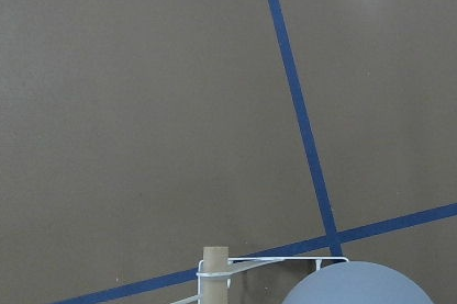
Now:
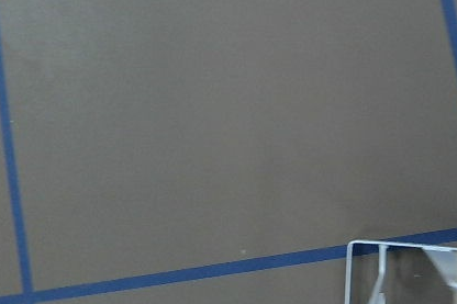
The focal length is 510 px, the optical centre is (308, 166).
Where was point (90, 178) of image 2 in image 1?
out of view
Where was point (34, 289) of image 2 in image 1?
out of view
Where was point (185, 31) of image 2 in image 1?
[60, 87]
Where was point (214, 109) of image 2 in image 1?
[87, 153]
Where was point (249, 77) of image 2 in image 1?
[116, 123]
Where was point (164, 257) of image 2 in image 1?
[45, 290]
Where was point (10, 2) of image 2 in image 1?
out of view
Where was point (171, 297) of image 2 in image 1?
out of view
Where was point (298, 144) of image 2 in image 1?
[159, 178]
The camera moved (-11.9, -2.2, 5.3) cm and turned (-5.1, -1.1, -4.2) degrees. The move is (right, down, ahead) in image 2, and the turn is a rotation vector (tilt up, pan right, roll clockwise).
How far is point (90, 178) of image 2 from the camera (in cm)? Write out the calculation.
Match in image 1: out of view, so can't triangulate
Estimated depth: about 44.7 cm
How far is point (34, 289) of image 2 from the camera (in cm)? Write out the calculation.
Match in image 1: out of view, so can't triangulate
Estimated depth: about 45.1 cm
